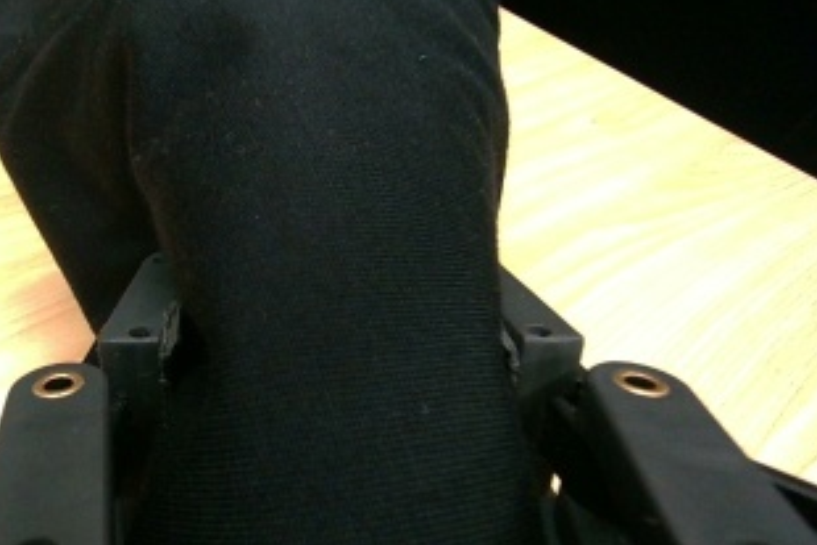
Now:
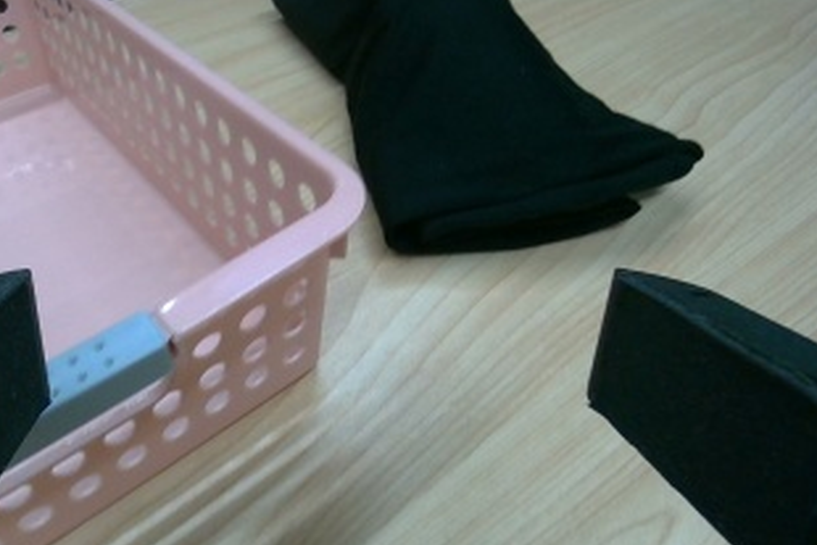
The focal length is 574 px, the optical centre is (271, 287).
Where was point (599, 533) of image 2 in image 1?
out of view
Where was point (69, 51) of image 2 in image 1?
out of view
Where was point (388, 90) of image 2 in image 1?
out of view
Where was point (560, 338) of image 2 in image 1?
out of view
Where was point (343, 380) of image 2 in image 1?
out of view
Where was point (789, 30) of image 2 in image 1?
out of view
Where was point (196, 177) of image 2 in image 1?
out of view
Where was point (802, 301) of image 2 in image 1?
out of view
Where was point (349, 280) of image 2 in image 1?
out of view
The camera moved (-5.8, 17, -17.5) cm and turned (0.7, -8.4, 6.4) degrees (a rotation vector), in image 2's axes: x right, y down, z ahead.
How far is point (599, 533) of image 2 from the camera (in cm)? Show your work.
Same point in image 1: out of view, so can't triangulate
Depth by eye ≈ 16.8 cm
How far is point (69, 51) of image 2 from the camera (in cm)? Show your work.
Same point in image 1: out of view, so can't triangulate
Depth by eye ≈ 30.1 cm
